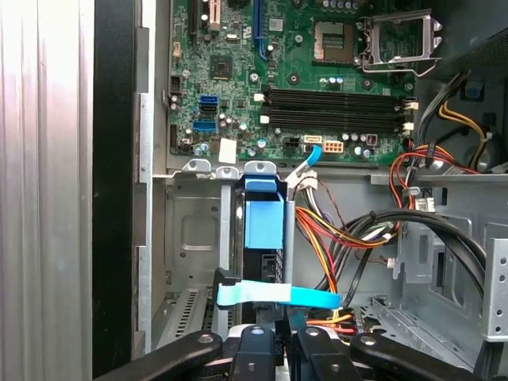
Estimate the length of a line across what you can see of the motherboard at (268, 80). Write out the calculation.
Real size ≈ 24.5 cm
Endpoints: (170, 80), (414, 82)
Size in pixels = √((414 - 170)² + (82 - 80)²) = 244 px
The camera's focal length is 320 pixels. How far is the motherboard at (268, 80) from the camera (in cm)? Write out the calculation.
Depth = focal length · real size / size in pixels = 320 · 24.5 / 244 = 32.1 cm
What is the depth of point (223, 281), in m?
0.16
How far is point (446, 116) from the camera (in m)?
0.29
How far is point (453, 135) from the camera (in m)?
0.34
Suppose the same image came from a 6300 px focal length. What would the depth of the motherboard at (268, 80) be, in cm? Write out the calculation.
Depth = focal length · real size / size in pixels = 6300 · 24.5 / 244 = 632.6 cm
